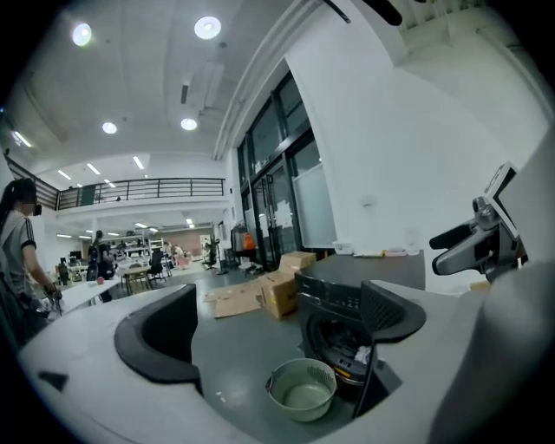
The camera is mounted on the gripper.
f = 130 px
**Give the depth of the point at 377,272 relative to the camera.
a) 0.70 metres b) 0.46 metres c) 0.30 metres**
b

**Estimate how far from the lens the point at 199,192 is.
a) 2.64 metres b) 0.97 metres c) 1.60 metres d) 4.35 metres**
d

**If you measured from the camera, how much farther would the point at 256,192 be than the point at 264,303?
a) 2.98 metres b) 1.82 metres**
b

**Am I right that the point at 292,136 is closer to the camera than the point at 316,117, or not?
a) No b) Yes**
a

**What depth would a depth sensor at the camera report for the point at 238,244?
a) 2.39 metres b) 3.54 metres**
b

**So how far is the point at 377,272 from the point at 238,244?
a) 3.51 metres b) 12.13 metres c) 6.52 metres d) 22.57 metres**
a

